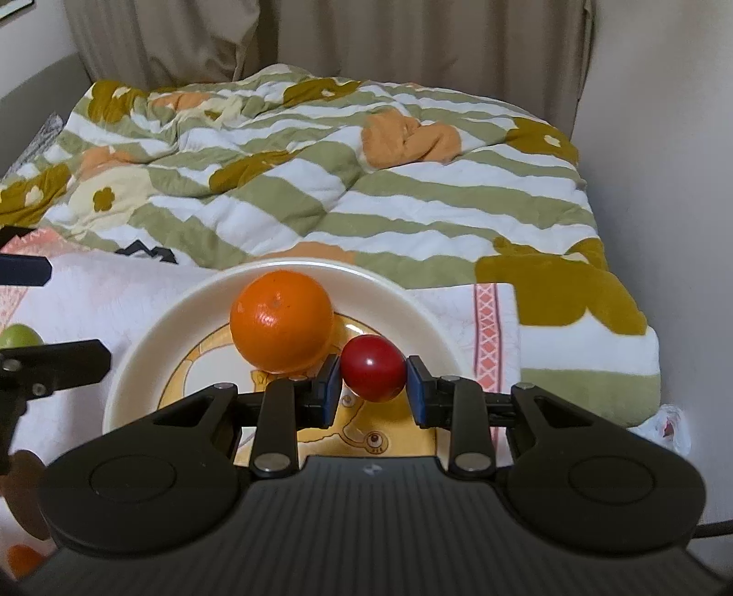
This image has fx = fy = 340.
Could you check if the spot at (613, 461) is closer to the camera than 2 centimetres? No.
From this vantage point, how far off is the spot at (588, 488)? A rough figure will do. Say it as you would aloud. Four centimetres.
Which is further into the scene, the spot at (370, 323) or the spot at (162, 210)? The spot at (162, 210).
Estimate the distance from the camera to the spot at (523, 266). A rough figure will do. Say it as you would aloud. Thirty-eight centimetres.
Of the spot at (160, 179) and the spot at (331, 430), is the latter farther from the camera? No.
